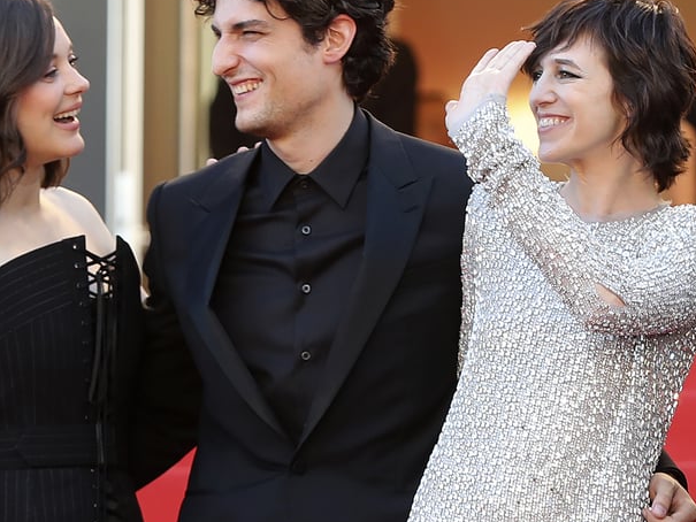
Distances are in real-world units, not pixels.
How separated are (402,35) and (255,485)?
42.6 feet

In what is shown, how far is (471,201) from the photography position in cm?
619

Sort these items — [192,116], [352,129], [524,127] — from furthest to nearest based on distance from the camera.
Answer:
[524,127]
[192,116]
[352,129]

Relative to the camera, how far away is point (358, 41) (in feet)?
22.7

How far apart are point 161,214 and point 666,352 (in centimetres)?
145

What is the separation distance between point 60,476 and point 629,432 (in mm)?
1157

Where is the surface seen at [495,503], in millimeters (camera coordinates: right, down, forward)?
(243, 400, 5495)

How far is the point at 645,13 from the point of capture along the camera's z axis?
5992mm

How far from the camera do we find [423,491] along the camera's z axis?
5708 mm

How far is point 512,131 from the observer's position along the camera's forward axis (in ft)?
18.1

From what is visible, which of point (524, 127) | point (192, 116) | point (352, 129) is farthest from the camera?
point (524, 127)

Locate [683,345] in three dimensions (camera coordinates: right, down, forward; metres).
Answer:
(0.57, 0.14, 5.69)

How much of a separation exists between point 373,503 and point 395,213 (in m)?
0.61

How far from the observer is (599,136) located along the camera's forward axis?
19.3 feet

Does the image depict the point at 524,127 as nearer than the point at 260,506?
No

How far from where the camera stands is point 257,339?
6257 mm

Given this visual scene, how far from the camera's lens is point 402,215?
6310 mm

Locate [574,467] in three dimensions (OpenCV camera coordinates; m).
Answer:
(0.37, 0.34, 5.46)

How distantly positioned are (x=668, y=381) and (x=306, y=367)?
818 millimetres

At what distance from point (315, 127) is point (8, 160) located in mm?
771

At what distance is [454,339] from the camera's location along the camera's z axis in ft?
20.6

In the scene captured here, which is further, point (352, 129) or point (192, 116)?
point (192, 116)

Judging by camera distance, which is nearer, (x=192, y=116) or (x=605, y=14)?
(x=605, y=14)
